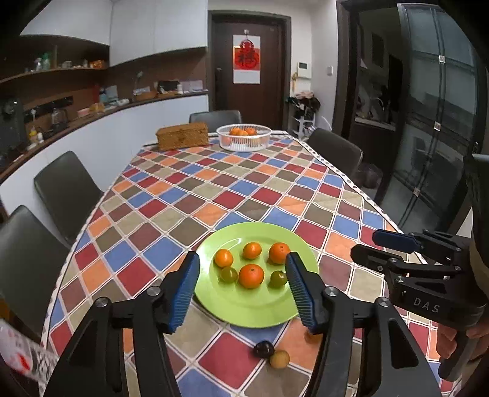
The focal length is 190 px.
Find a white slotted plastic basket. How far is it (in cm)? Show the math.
Pixel: (244, 142)
Opposite edges: (218, 138), (270, 138)
Apparent span = 270 - 218 = 52 px
Physical span ≈ 23.3 cm
Depth = focal length × physical span / apparent span = 190 × 23.3 / 52 = 85.1 cm
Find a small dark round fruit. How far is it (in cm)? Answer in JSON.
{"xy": [263, 349], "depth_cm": 19.0}
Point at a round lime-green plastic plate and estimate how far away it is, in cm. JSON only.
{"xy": [244, 308], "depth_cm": 25.1}
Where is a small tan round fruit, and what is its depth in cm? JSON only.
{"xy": [280, 359], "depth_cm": 17.7}
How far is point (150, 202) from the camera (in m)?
0.49
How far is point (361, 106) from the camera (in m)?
1.99
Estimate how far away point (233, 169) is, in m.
0.65
